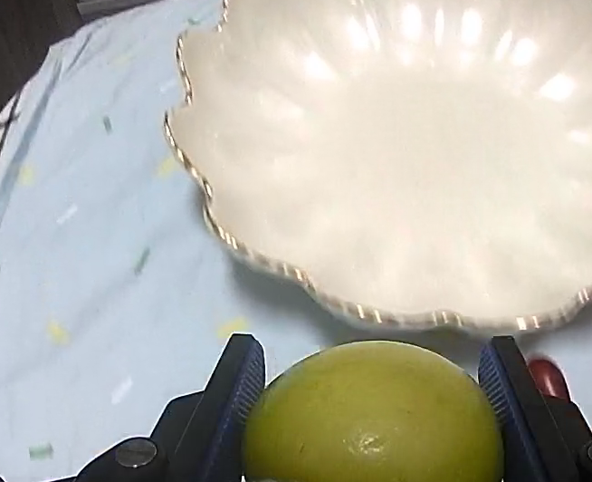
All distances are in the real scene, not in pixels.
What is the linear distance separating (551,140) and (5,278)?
329 mm

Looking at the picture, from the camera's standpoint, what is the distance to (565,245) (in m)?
0.261

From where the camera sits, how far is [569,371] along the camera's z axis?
0.236m

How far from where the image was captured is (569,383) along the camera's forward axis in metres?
0.233

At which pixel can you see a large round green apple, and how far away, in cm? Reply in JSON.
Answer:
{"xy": [374, 467], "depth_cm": 7.8}

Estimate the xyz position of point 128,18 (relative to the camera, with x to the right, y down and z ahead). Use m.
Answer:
(-0.139, -0.175, 0.410)

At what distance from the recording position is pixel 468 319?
0.196 m

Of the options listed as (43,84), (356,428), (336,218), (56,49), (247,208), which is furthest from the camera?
(56,49)

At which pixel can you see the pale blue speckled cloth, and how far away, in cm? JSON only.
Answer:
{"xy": [89, 226], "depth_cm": 30.2}

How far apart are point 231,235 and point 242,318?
2.48 inches

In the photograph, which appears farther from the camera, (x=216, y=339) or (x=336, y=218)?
(x=336, y=218)

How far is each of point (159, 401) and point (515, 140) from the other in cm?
24.3

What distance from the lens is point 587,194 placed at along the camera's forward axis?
278mm

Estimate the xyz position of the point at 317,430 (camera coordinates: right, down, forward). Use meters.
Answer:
(0.003, 0.029, 0.083)

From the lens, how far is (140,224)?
300 mm

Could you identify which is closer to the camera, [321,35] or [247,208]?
[247,208]

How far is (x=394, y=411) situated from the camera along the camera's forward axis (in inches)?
3.28

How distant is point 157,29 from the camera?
39.8 cm

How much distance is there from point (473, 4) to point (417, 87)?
0.073m
